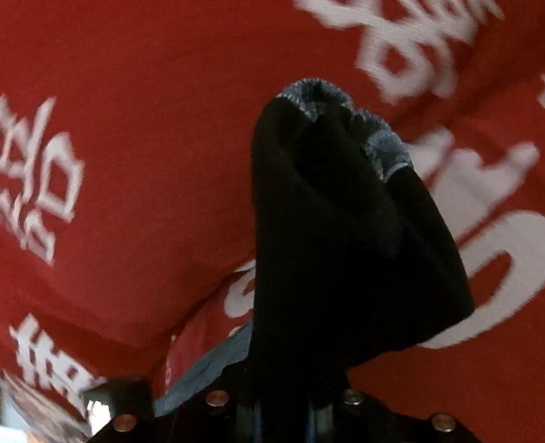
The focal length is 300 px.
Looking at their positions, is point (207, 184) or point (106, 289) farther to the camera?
point (106, 289)

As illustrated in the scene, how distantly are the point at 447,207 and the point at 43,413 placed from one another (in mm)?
1004

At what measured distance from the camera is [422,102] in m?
0.23

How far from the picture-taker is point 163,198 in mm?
265

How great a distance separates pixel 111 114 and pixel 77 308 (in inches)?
11.83

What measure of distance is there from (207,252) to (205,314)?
0.14 metres

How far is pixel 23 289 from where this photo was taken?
0.38m

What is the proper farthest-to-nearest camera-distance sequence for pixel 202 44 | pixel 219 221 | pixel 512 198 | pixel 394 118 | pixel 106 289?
pixel 106 289 > pixel 219 221 > pixel 394 118 > pixel 202 44 > pixel 512 198

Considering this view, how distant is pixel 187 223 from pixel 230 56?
0.16 meters

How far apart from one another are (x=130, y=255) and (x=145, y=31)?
22.8cm

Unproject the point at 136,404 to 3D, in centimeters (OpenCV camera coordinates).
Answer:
(-8.4, 10.6, 14.5)

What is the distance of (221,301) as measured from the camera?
0.39 meters

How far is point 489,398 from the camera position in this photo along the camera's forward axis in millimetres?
118

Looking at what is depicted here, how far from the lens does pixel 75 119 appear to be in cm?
23.1

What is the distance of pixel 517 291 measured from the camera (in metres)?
0.14

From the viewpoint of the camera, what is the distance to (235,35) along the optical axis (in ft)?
0.62

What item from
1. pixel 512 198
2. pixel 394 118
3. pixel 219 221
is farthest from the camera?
pixel 219 221

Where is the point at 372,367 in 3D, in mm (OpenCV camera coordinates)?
(71, 101, 187)

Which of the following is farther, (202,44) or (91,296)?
(91,296)

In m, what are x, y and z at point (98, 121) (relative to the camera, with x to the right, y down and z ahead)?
(-0.156, -0.095, 0.231)

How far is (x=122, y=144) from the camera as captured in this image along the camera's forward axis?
0.791ft

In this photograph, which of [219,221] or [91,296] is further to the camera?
[91,296]

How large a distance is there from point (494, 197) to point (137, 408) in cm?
27.3
